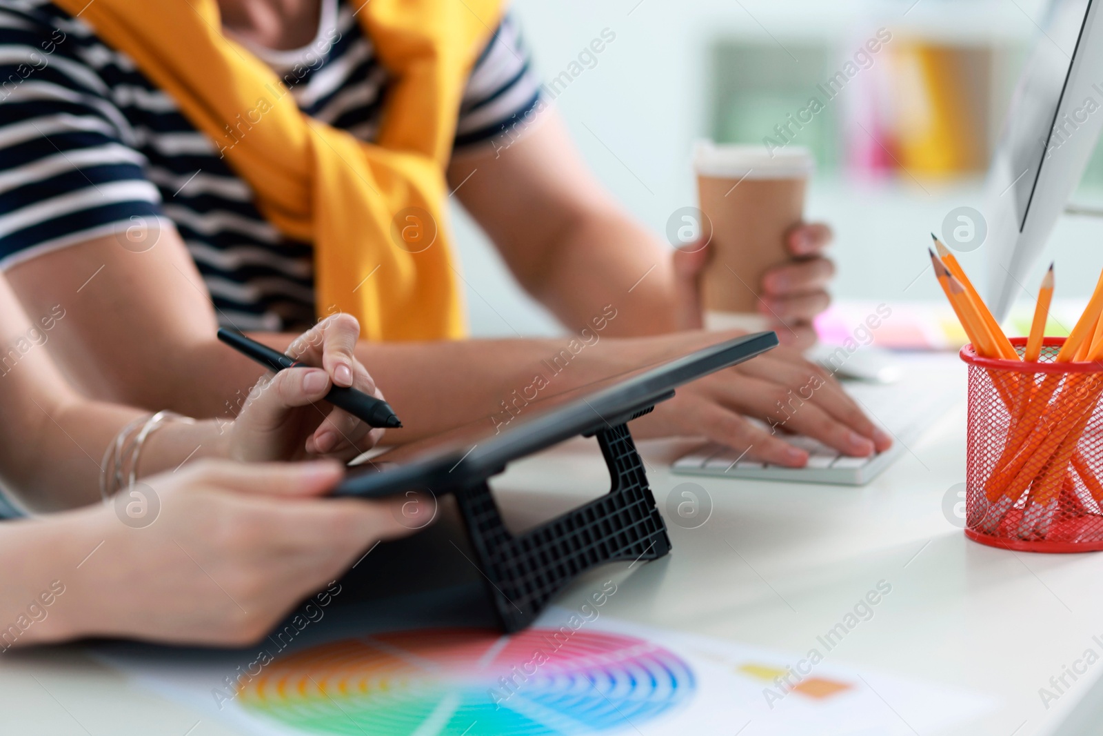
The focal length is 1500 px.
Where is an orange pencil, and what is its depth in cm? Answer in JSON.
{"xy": [976, 303], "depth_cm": 81.8}
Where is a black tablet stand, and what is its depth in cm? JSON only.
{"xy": [565, 533], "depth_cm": 76.4}
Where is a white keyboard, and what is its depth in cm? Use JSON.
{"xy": [824, 460], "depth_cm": 95.7}
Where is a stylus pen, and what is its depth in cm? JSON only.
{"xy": [336, 394], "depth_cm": 81.0}
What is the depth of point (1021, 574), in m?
0.782
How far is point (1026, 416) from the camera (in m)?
0.799
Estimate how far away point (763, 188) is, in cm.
109.7
